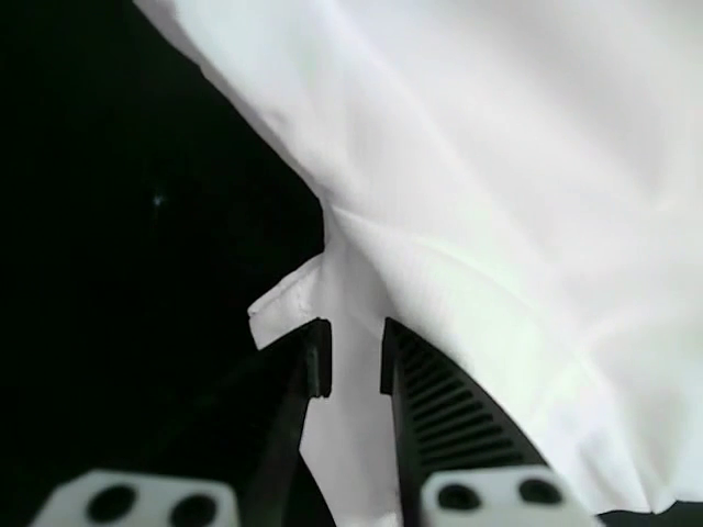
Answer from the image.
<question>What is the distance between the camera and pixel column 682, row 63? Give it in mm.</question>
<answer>Close to 124 millimeters.</answer>
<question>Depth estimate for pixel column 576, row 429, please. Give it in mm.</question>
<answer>The depth is 152 millimeters.</answer>
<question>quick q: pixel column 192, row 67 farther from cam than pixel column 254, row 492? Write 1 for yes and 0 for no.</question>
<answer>1</answer>
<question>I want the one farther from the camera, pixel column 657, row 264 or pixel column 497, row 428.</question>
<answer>pixel column 657, row 264</answer>
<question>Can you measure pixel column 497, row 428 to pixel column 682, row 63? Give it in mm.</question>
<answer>103 millimeters or so.</answer>
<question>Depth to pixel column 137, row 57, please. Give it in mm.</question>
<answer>Close to 129 millimeters.</answer>
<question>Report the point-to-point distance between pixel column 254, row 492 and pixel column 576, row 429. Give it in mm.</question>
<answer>Around 113 millimeters.</answer>
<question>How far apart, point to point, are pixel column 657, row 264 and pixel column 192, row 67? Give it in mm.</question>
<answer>135 millimeters or so.</answer>
